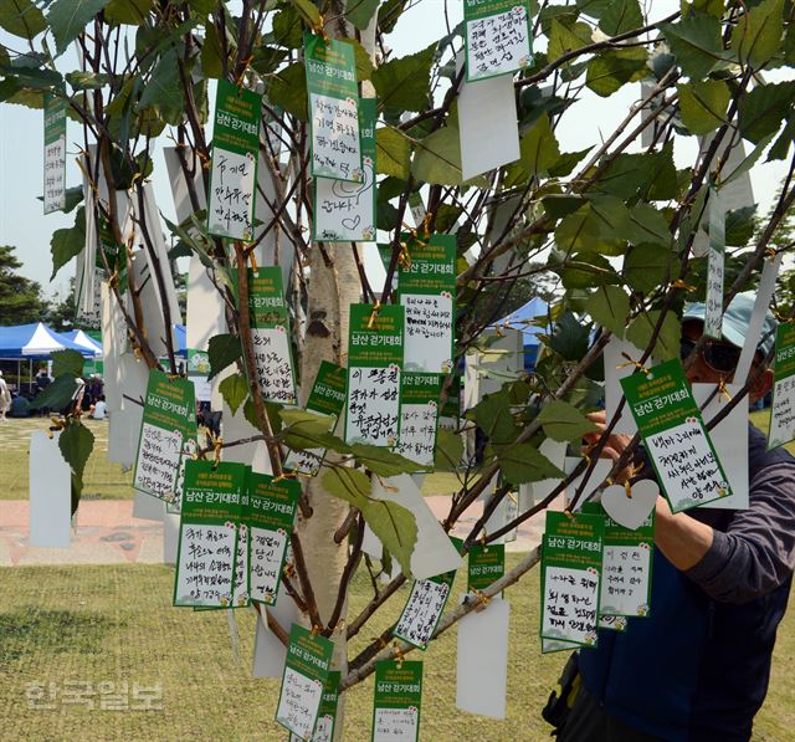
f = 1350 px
- the green leaf at pixel (76, 455) depth from viewpoint: 1.35 m.
- camera depth of the green paper card at pixel (234, 162): 1.20 m.
- pixel (272, 389) / the green paper card at pixel (234, 162) distance: 0.21 m.
- the white paper card at pixel (728, 441) depth value: 1.30 m.
